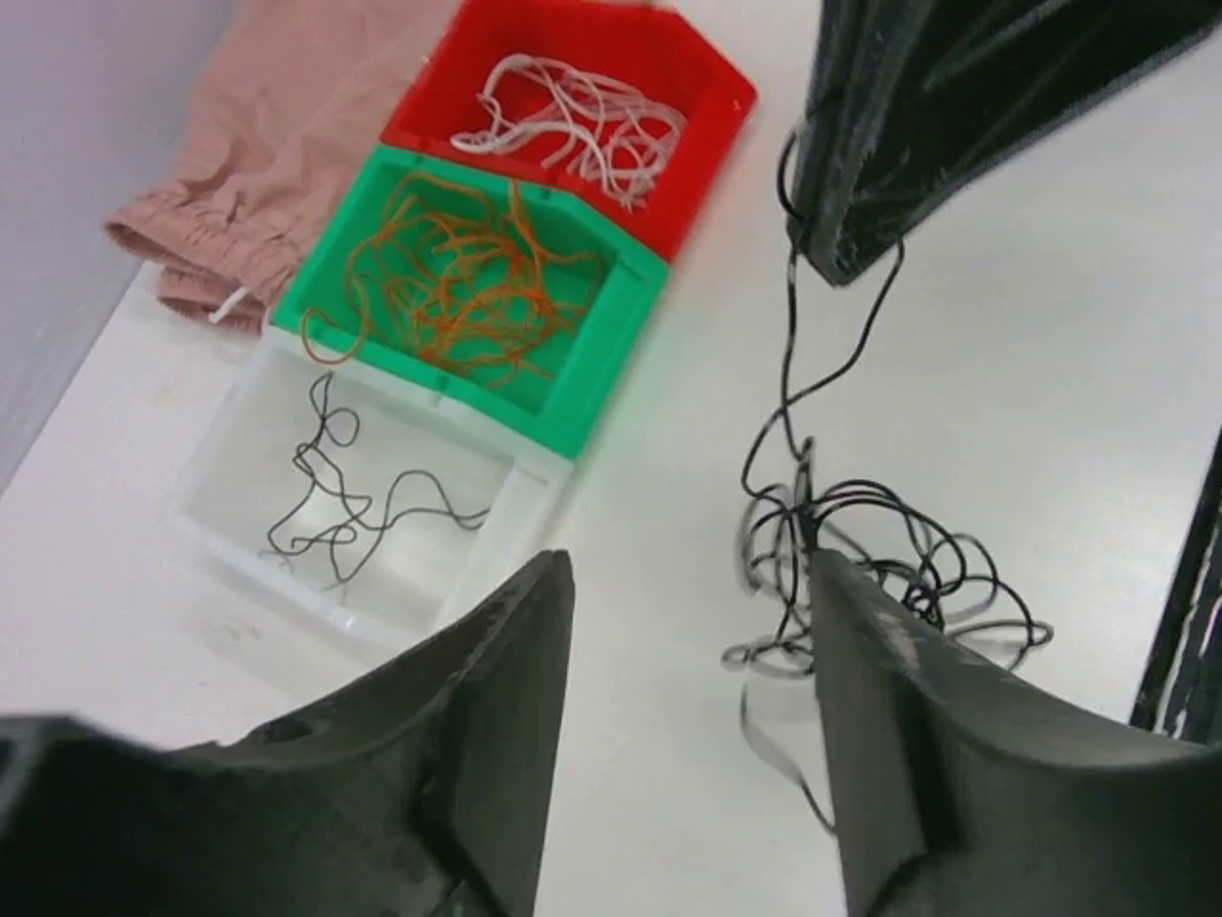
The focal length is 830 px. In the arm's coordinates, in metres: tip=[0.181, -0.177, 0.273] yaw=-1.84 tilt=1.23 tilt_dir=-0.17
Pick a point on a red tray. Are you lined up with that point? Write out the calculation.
Red tray: at (634, 42)
Spot straight below the gripper: (855, 675)
Gap right in the picture ≈ -0.092 m
Gap up in the picture ≈ 0.348 m
Picture right, in the arm's axes = (cos(yaw), sin(yaw)) = (cos(-1.84), sin(-1.84)) = (-0.266, -0.964)
Picture up, in the arm's axes = (-sin(yaw), cos(yaw)) = (0.964, -0.266)
Move = gap right × picture right + gap up × picture up = -0.092 × (-0.266, -0.964) + 0.348 × (0.964, -0.266) = (0.360, -0.004) m
Target = tip + move = (0.181, -0.177) + (0.360, -0.004) = (0.541, -0.181) m
Length of the move = √(0.360² + (-0.004)²) = 0.360 m
Lined up (within 0.02 m)? 0.360 ≥ 0.02, so no
